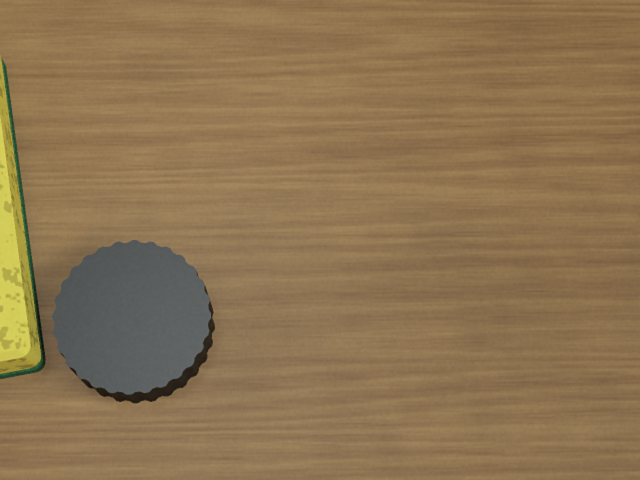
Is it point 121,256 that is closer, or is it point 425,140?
point 121,256

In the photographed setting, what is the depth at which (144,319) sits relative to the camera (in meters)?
0.380

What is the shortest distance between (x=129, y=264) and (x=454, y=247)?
0.101 meters

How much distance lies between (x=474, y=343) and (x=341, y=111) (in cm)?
8.6

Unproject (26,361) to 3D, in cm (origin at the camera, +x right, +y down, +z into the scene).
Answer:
(-8.5, 3.5, 37.4)

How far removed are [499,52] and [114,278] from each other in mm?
145

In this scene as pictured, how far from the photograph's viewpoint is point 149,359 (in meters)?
0.377

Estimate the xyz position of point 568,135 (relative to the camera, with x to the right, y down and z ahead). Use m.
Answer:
(0.080, -0.034, 0.414)

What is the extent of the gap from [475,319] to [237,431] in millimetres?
80

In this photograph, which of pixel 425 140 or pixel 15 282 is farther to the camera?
pixel 425 140

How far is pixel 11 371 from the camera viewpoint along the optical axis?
15.04 inches

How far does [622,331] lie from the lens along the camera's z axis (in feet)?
1.295

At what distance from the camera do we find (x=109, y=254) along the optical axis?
386 mm

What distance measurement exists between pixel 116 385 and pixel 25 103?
0.336 feet

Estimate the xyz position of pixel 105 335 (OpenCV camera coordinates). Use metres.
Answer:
(-0.063, 0.028, 0.379)

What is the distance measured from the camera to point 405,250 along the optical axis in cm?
40.2

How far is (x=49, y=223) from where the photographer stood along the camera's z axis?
0.404m

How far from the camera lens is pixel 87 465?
1.255ft

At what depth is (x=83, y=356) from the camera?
0.377 metres

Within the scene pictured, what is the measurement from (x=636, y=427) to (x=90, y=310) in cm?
16.6
